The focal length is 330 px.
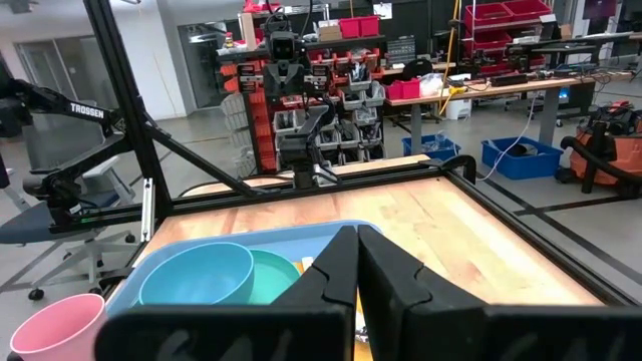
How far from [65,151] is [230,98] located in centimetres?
122.4

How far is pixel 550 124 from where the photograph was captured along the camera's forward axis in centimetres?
280.8

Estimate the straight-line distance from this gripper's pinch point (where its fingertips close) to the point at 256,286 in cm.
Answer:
44.8

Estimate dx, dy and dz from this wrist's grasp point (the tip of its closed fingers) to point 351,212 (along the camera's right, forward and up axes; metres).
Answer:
(0.055, 0.617, -0.048)

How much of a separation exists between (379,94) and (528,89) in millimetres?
1082

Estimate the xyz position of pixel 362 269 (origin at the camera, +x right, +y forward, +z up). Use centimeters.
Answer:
(1.1, 8.6, -2.3)

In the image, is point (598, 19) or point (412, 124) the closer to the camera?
point (412, 124)

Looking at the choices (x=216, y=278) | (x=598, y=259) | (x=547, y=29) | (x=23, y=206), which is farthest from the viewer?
(x=547, y=29)

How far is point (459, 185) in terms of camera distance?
76.7 centimetres

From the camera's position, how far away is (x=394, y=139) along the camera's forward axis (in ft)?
11.899

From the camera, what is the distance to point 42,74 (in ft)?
15.079

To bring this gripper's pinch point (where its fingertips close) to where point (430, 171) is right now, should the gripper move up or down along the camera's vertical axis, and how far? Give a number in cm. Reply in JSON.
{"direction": "up", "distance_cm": 4.5}

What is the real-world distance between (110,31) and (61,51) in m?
5.350

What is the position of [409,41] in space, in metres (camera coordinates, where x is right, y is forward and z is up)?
(1.077, 3.970, 1.733)

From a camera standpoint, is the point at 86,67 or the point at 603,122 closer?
the point at 603,122

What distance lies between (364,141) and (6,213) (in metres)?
3.070

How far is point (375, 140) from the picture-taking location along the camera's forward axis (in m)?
2.449

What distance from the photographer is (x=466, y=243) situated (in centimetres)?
56.9

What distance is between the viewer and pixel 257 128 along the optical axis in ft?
9.153

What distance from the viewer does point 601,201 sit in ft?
7.104

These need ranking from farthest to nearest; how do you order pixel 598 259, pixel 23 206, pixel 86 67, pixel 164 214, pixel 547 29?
pixel 86 67, pixel 547 29, pixel 23 206, pixel 598 259, pixel 164 214

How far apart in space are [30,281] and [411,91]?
281.8 centimetres

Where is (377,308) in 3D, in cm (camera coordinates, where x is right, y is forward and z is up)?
(1.3, 7.7, -3.0)

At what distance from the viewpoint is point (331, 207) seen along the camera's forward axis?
2.488 ft

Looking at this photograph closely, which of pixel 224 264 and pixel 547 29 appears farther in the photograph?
pixel 547 29

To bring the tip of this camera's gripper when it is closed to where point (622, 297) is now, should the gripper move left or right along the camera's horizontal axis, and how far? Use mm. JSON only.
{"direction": "right", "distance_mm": 366}

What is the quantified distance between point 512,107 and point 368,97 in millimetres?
3270
